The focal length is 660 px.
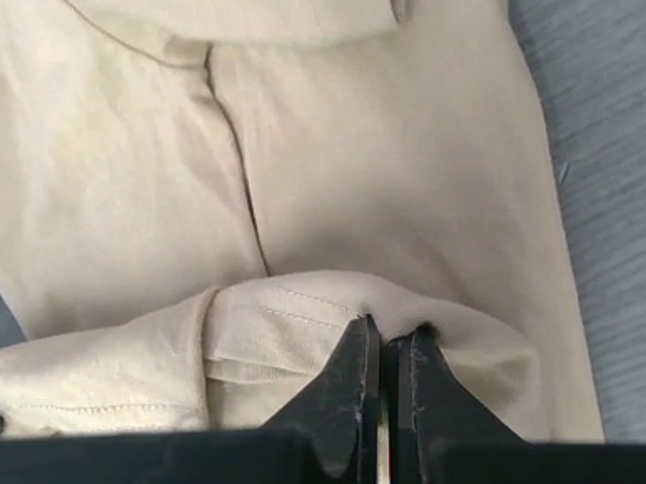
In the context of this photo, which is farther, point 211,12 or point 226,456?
point 211,12

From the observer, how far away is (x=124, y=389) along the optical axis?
0.682ft

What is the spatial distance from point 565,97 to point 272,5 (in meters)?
0.083

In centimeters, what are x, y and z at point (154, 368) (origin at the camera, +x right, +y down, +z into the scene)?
(-4.9, 3.8, 20.0)

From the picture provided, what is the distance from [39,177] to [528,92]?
0.186 metres

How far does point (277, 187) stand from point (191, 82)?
0.045m

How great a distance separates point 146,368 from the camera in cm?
20.2

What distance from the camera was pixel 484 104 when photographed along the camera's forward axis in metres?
0.172

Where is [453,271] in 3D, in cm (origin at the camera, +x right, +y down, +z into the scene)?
(3.8, 0.8, 18.5)

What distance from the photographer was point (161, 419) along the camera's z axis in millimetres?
206

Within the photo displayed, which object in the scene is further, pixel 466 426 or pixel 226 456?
pixel 466 426

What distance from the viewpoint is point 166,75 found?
222 millimetres

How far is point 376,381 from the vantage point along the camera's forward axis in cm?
11.1

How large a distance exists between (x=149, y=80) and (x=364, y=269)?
0.316 feet

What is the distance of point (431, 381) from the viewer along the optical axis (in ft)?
0.336

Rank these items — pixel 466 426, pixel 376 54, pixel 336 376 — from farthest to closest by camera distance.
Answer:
pixel 376 54
pixel 336 376
pixel 466 426

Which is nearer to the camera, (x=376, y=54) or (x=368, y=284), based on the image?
(x=368, y=284)

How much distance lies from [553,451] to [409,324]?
0.357 feet

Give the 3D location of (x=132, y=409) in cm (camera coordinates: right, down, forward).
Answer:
(-5.8, 5.2, 21.0)

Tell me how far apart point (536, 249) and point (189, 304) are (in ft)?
0.332

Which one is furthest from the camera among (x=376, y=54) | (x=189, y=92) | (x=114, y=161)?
(x=114, y=161)

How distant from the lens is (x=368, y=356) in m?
0.119

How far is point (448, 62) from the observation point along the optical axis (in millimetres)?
175
